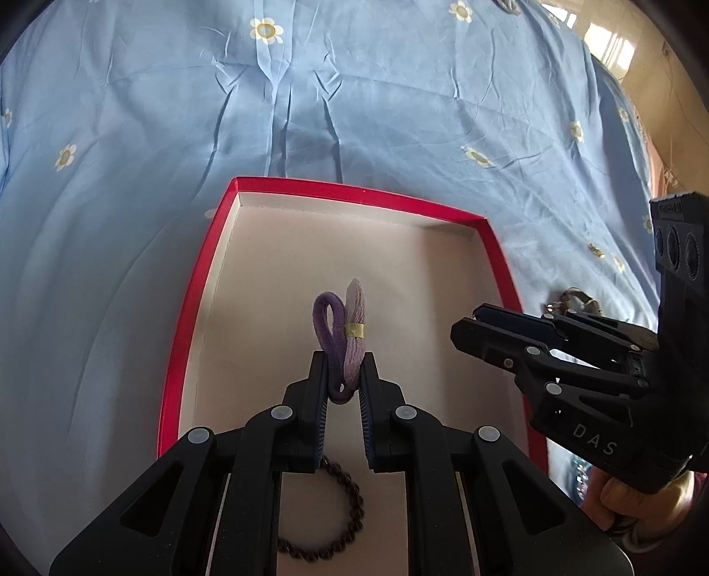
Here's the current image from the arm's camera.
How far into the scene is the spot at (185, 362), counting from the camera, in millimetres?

Roughly 120 millimetres from the viewpoint.

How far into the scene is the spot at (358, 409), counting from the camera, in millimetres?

Roughly 142 millimetres from the viewpoint.

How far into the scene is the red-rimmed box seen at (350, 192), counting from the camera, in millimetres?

Roughly 193 millimetres from the viewpoint.

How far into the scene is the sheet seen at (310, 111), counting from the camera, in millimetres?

Roughly 286 millimetres from the viewpoint.

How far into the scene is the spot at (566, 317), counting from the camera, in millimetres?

Roughly 124 millimetres from the viewpoint.

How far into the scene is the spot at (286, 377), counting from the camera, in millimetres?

Roughly 143 millimetres from the viewpoint.

